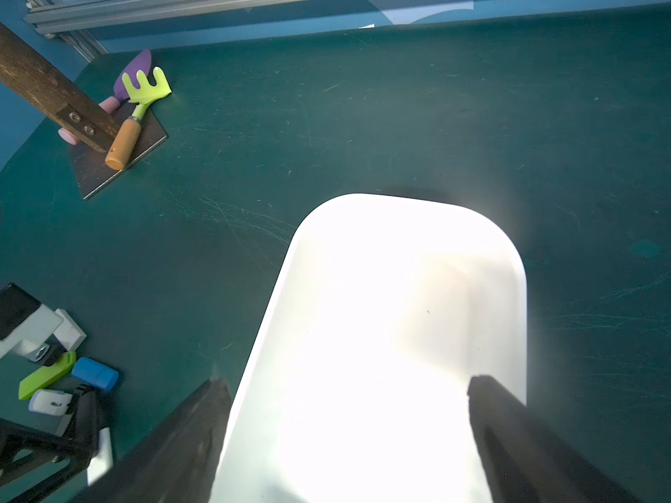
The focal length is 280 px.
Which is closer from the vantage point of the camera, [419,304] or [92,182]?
[419,304]

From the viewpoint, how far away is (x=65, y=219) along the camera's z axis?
409 millimetres

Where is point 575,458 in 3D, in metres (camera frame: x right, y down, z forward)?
(0.053, 0.042, 0.062)

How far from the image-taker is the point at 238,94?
1.472ft

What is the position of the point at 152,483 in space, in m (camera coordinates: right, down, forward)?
(-0.039, 0.047, 0.063)

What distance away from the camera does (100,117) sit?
1.322ft

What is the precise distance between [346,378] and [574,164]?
293 millimetres

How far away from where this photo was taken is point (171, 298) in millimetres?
313

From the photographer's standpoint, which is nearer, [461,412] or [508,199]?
[461,412]

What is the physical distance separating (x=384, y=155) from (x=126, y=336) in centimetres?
33.9

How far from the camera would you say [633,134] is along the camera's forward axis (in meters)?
0.271

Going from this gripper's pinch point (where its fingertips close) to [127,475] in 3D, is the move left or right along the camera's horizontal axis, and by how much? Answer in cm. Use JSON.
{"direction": "left", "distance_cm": 4.5}

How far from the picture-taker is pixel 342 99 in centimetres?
38.9

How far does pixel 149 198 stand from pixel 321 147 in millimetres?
246

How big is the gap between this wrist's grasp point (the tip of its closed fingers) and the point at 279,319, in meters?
0.144

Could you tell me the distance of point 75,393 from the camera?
285mm

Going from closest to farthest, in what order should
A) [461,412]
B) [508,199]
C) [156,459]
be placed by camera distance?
[156,459] < [461,412] < [508,199]

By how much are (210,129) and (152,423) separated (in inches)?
14.04

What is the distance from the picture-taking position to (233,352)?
0.272m

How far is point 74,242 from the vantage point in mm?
386

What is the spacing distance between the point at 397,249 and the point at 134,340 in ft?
0.932

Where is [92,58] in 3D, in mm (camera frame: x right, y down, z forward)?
(-545, -405, 628)

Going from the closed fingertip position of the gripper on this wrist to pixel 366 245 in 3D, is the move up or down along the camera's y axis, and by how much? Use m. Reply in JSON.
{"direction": "up", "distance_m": 0.053}

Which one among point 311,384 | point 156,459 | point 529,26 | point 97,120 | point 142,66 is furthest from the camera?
point 142,66

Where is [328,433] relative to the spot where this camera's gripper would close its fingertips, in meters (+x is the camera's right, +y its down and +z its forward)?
(-0.007, 0.085, 0.129)

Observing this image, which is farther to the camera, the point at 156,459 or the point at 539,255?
the point at 539,255

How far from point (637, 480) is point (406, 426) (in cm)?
14.1
